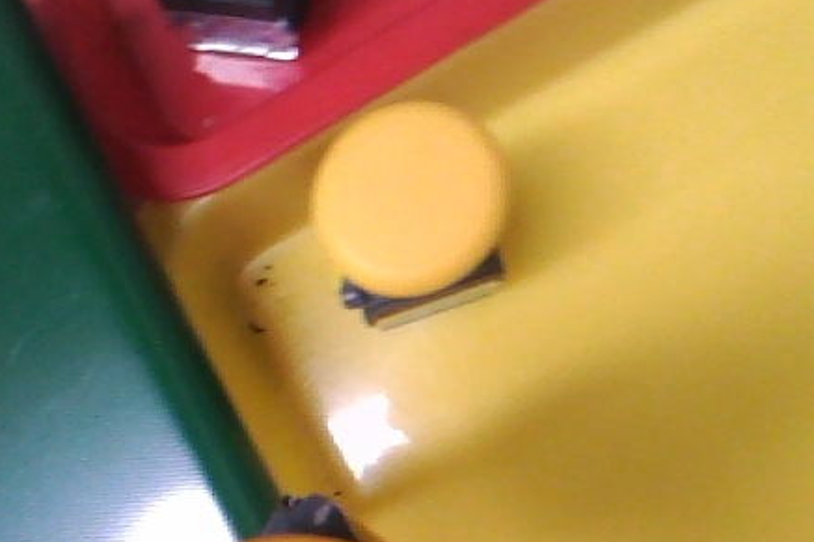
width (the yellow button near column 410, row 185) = 3.8 centimetres
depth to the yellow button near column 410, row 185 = 18.2 centimetres
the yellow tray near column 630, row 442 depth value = 24.6 centimetres
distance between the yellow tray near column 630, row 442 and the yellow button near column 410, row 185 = 10.7 centimetres
